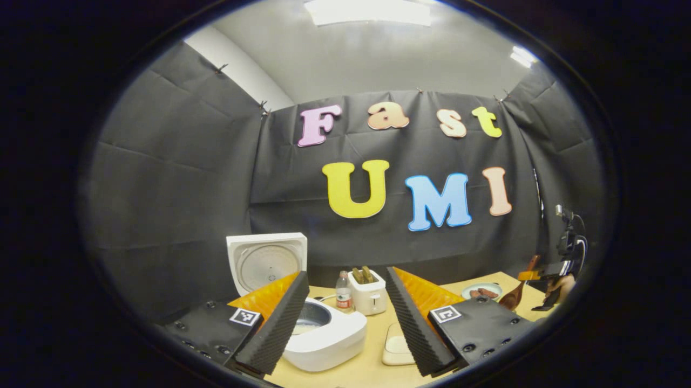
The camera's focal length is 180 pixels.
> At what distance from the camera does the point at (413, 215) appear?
83.3 cm from the camera.
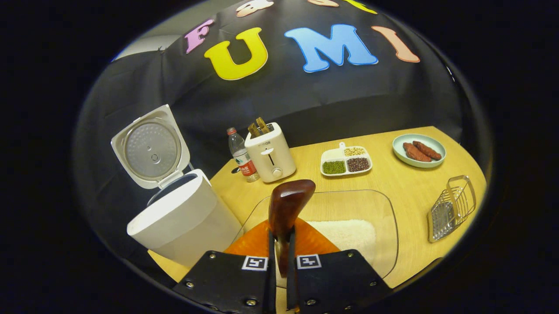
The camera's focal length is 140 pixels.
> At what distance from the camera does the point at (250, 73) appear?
52.3 cm from the camera.
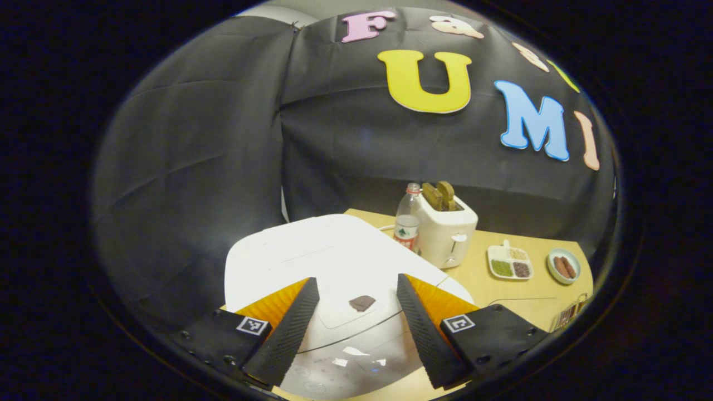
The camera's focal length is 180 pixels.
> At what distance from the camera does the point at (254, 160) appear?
69.7 cm from the camera.
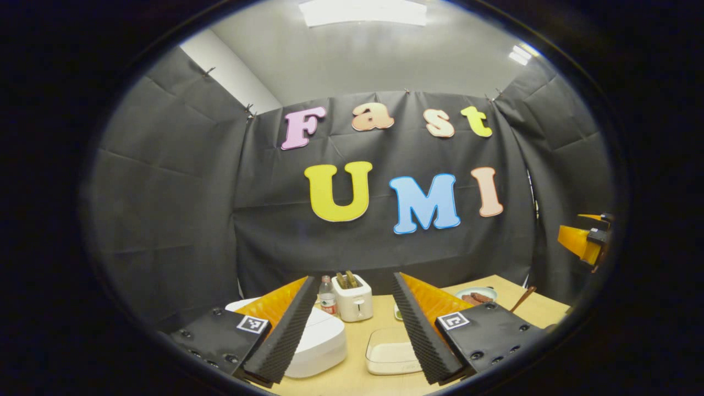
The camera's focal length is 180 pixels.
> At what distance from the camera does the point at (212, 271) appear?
67.6 cm from the camera.
